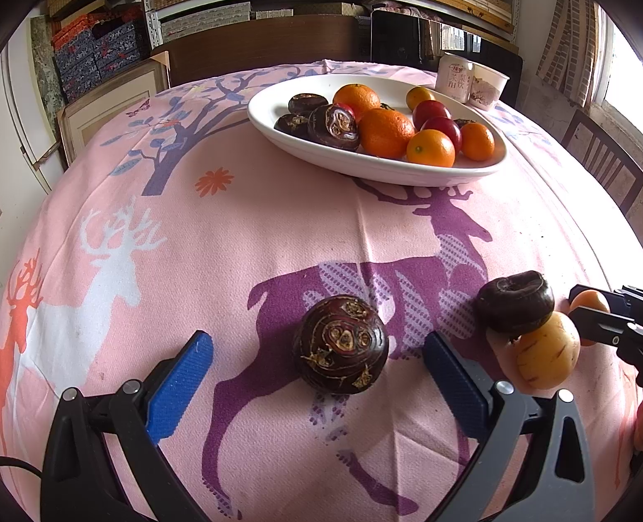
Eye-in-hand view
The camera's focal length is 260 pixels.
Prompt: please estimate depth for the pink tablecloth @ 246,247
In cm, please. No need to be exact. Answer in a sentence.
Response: Measured from the camera, the pink tablecloth @ 246,247 is 15 centimeters away.

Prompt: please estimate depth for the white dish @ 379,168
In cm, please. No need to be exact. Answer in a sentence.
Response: Measured from the camera, the white dish @ 379,168 is 14 centimeters away.

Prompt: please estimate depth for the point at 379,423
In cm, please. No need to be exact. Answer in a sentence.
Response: Measured from the camera, the point at 379,423 is 9 centimeters away.

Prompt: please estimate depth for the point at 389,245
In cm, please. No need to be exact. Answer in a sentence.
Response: Measured from the camera, the point at 389,245 is 15 centimeters away.

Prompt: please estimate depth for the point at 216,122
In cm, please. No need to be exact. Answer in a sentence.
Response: Measured from the camera, the point at 216,122 is 25 centimeters away.

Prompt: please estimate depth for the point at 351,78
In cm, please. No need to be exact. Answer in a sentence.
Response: Measured from the camera, the point at 351,78 is 28 centimeters away.

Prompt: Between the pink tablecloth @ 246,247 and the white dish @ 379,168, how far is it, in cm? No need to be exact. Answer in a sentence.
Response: A straight line from the white dish @ 379,168 to the pink tablecloth @ 246,247 would be 9 centimeters long.

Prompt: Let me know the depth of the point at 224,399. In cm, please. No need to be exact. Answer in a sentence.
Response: The picture puts the point at 224,399 at a depth of 10 centimeters.

